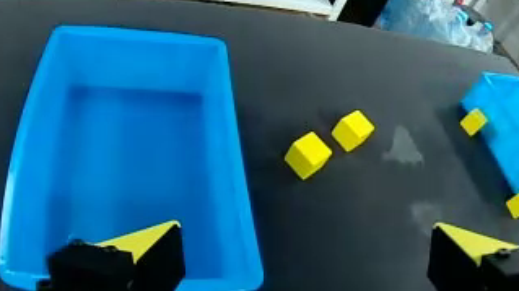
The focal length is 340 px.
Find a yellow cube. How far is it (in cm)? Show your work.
Location: (309, 153)
Endpoints: (293, 169), (322, 140)
Size in the image = √((322 - 293)² + (169 - 140)²) = 41 px
Physical size ≈ 4.0 cm
Distance = focal length · physical size / size in the image = 340 · 4.0 / 41 = 33.2 cm
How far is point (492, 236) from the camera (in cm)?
38.3
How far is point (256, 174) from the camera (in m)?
0.322
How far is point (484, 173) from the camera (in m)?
0.465
